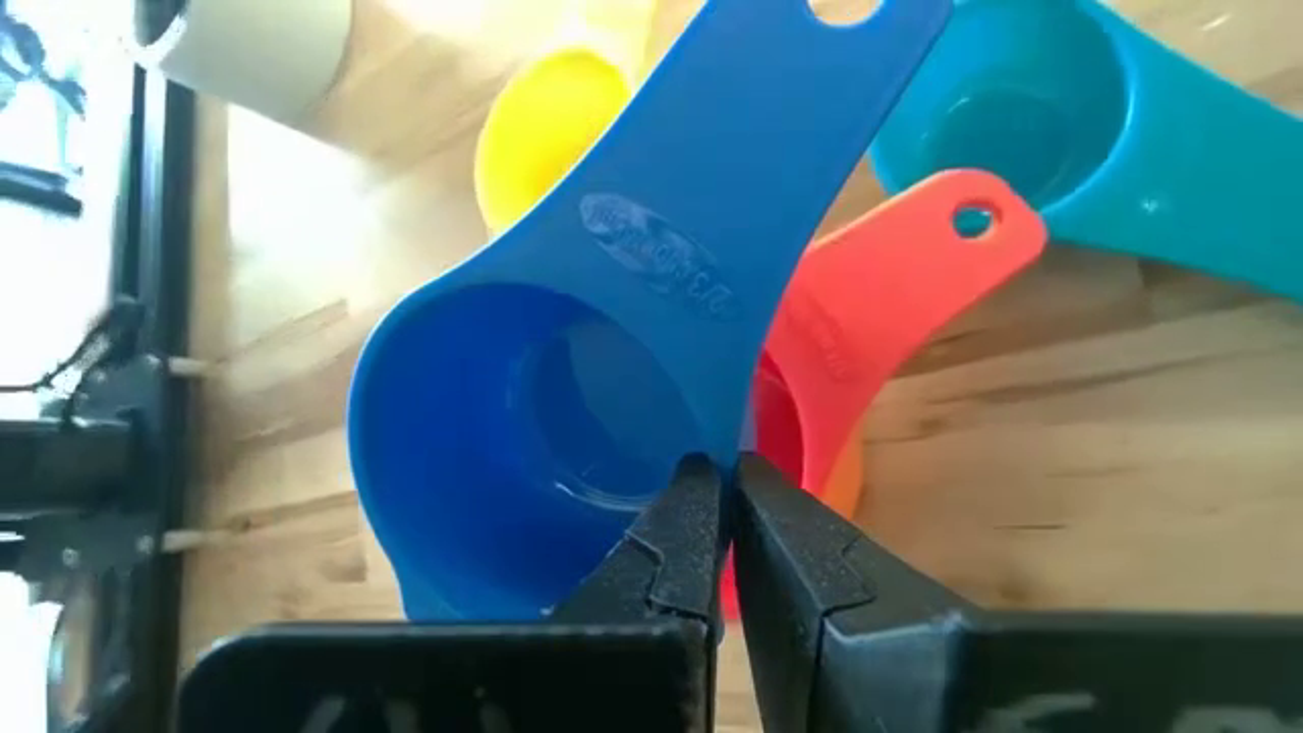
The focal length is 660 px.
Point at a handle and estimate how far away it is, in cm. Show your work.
Location: (1187, 202)
Opposite edges: (1172, 260), (1219, 77)
Size in the image = √((1219 - 1172)² + (260 - 77)²) = 189 px
Physical size ≈ 4.0 cm
Depth = focal length · physical size / size in the image = 660 · 4.0 / 189 = 14.0 cm
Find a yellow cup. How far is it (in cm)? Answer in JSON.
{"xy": [567, 92], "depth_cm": 23.7}
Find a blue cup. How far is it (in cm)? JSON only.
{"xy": [554, 367], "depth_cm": 14.0}
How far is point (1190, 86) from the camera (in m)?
0.143
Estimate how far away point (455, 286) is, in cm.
10.6
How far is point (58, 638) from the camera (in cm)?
47.5
